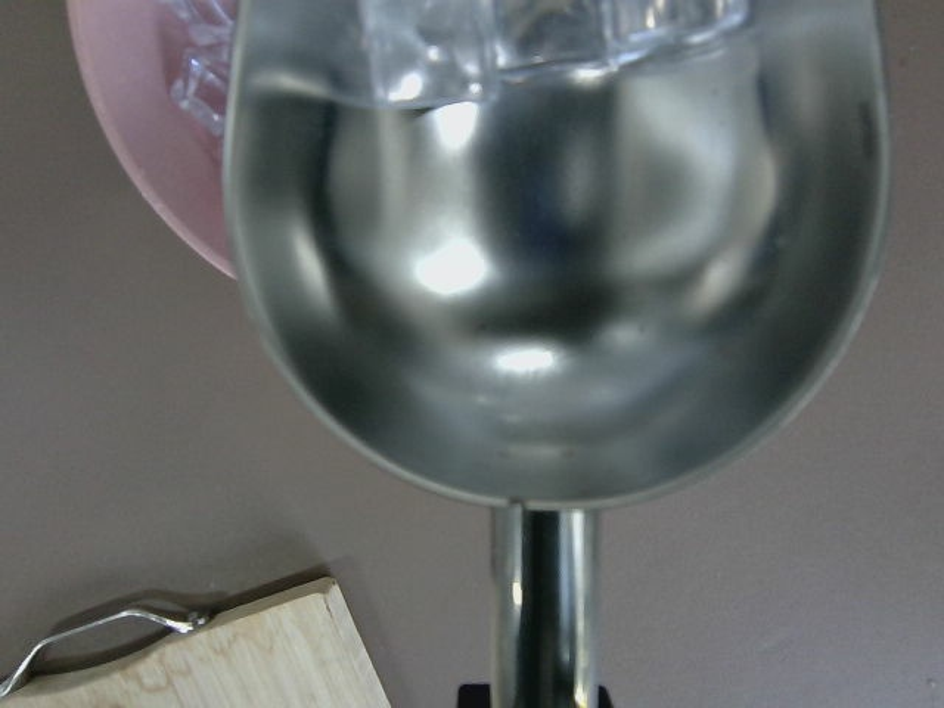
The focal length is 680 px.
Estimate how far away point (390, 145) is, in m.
0.14
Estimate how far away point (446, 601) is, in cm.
30.8
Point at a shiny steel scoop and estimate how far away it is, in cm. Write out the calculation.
Location: (555, 294)
Edges: (273, 353), (837, 353)
Size in pixels = 837 - 273 = 564 px
Actual size: about 10.7 cm
Depth = focal length * actual size / size in pixels = 680 * 10.7 / 564 = 12.9 cm
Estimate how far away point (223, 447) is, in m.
0.31
